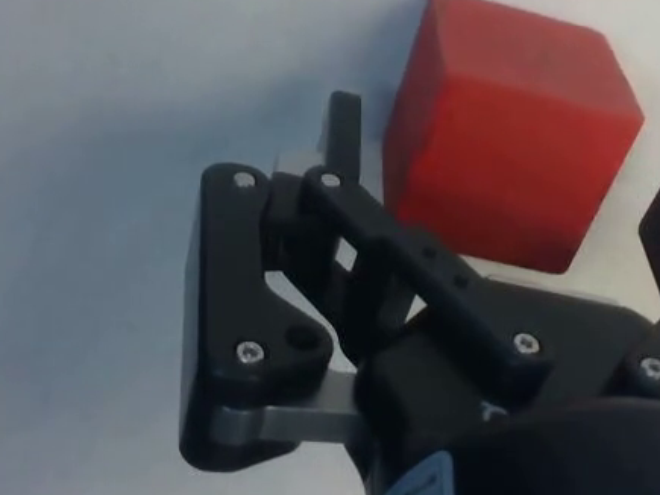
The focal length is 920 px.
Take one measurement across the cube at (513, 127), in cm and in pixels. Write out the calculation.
Real size ≈ 6.6 cm
Opposite edges: (472, 255), (549, 18)
Size in pixels = √((549 − 472)² + (255 − 18)²) = 249 px
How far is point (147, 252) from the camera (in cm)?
29.7
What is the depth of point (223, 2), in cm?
24.7
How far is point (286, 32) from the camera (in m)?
0.252
